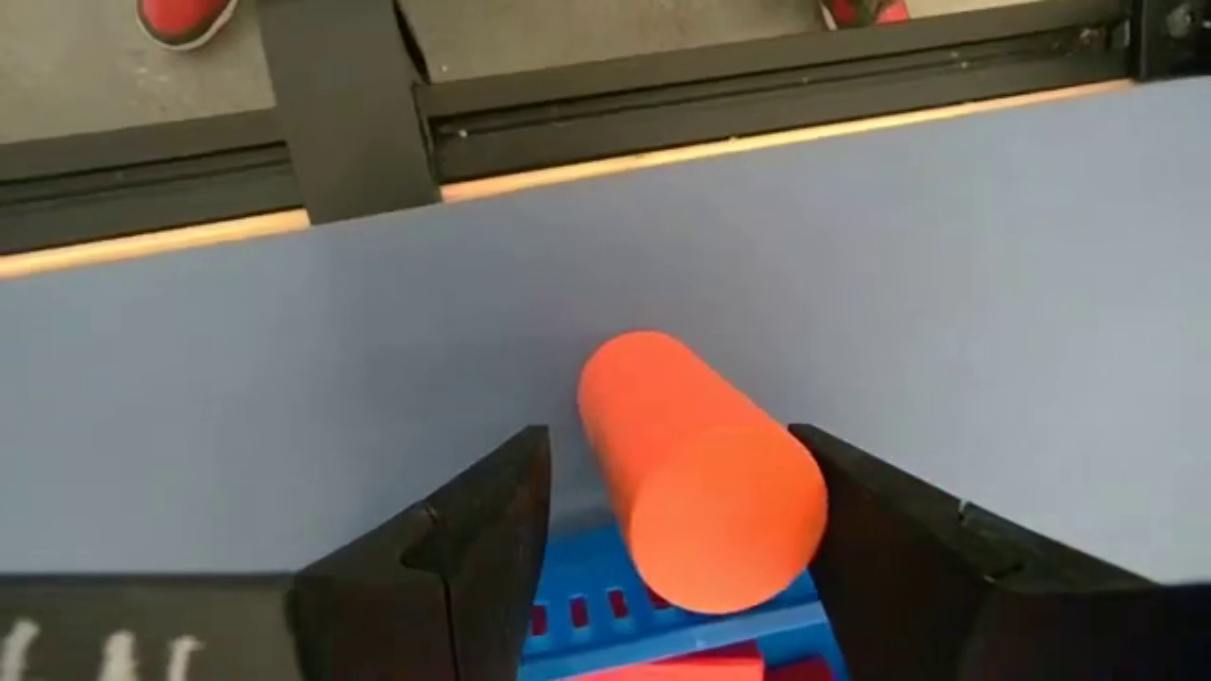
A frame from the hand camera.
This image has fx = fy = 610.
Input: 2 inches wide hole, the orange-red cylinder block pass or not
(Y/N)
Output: Y.
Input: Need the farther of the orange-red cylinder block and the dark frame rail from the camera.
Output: The dark frame rail.
